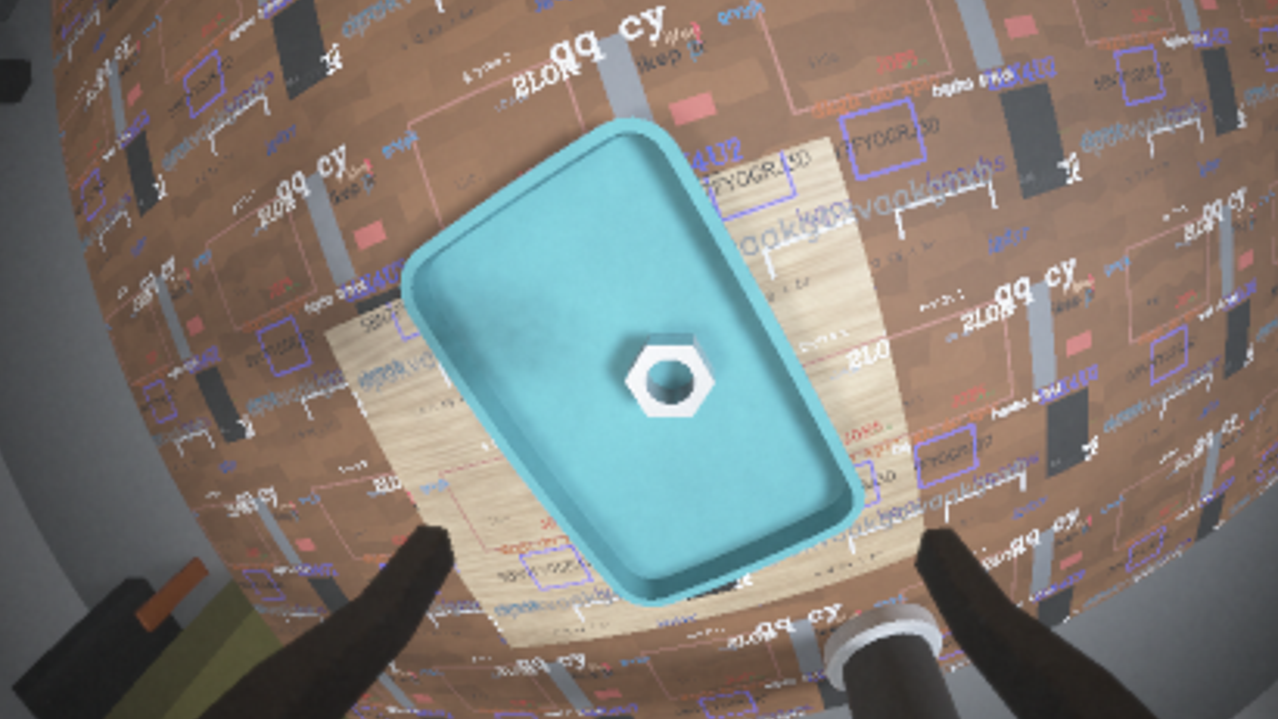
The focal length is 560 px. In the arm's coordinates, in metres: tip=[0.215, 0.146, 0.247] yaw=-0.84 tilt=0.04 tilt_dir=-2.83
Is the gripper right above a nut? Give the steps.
Nut: at (670, 396)
Where the gripper would land: (692, 325)
Gap right in the picture ≈ -0.011 m
Gap up in the picture ≈ -0.035 m
Picture right, in the arm's axes = (cos(yaw), sin(yaw)) = (cos(-0.84), sin(-0.84)) = (0.667, -0.745)
Picture up, in the arm's axes = (-sin(yaw), cos(yaw)) = (0.745, 0.667)
Move = gap right * picture right + gap up * picture up = -0.011 * (0.667, -0.745) + (-0.035) * (0.745, 0.667) = (-0.033, -0.015) m
Goal = tip + move = (0.215, 0.146) + (-0.033, -0.015) = (0.182, 0.131) m
Length of the move = sqrt((-0.033)^2 + (-0.015)^2) = 0.036 m
Lined up (within 0.02 m)? 0.036 >= 0.02, so no
